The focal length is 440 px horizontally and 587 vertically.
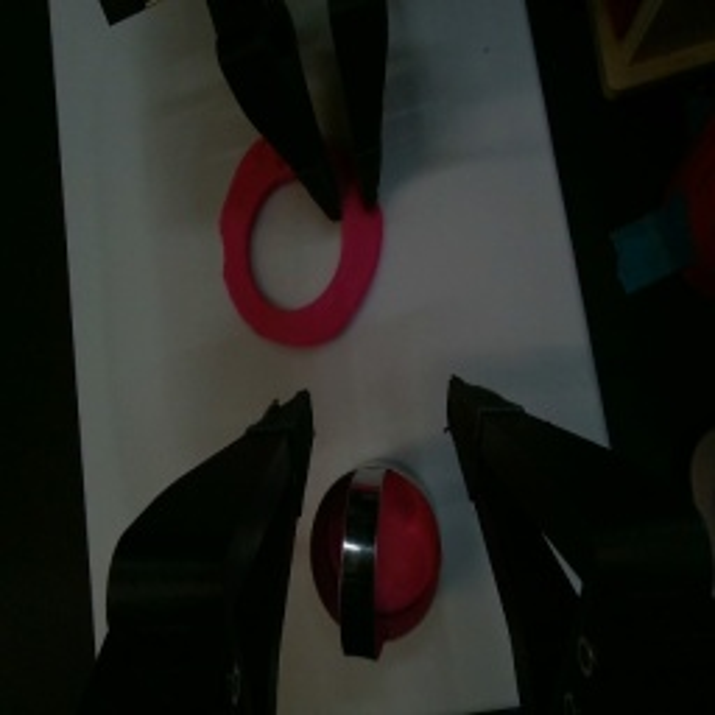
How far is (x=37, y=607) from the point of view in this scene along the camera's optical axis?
0.730 ft

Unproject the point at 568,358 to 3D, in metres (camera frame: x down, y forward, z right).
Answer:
(0.000, 0.190, 0.092)

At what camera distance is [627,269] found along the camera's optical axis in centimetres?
18.8

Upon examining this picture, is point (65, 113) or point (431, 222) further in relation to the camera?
point (65, 113)

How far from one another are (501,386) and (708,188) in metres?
0.092

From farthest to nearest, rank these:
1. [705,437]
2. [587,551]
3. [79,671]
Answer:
[79,671] > [705,437] > [587,551]

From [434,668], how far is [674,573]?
0.468ft

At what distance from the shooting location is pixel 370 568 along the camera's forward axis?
0.455 feet

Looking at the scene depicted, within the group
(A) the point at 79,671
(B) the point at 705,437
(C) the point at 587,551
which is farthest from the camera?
(A) the point at 79,671

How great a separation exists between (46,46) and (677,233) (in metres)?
0.331

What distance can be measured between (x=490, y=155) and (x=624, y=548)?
162 millimetres

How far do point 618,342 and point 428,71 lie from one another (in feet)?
0.420

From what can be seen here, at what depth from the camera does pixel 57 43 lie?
0.807 ft

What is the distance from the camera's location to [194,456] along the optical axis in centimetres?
21.5

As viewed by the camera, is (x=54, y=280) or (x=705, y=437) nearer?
(x=705, y=437)

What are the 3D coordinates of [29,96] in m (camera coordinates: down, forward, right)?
(-0.111, 0.246, -0.186)

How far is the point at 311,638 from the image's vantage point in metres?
0.199

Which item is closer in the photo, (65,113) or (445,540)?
(445,540)

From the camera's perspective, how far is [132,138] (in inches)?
9.19

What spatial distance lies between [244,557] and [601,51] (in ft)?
0.708

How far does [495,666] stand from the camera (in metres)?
0.186

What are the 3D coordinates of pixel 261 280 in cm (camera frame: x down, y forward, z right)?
(-2.8, 21.6, -4.7)

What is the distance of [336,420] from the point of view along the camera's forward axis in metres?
0.205
